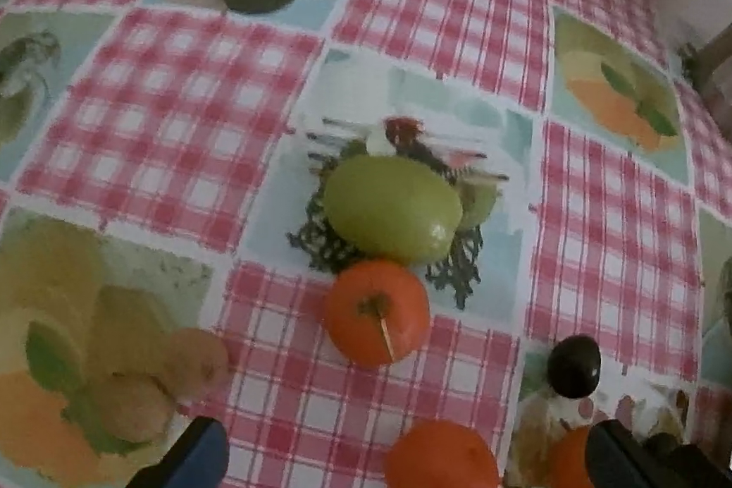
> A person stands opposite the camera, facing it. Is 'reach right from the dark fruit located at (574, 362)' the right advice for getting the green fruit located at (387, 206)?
yes
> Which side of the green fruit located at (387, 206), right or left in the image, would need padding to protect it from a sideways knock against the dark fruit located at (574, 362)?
right
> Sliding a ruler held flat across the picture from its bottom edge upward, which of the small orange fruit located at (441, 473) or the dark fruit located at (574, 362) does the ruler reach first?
the small orange fruit
